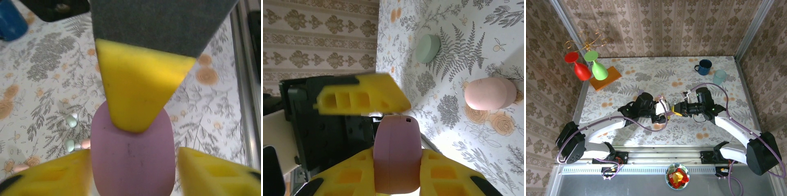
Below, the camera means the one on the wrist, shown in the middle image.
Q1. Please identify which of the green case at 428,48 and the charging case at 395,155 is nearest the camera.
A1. The charging case is nearer.

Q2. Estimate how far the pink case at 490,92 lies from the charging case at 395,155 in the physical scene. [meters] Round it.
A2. Just about 0.16 meters.

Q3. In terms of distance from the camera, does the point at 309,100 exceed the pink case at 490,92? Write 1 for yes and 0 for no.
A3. 0

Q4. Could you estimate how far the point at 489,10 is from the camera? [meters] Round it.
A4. Somewhere near 0.21 meters.

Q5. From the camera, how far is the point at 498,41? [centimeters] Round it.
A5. Estimated at 20 centimeters.

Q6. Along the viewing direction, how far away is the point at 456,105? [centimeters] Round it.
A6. It's about 27 centimeters away.

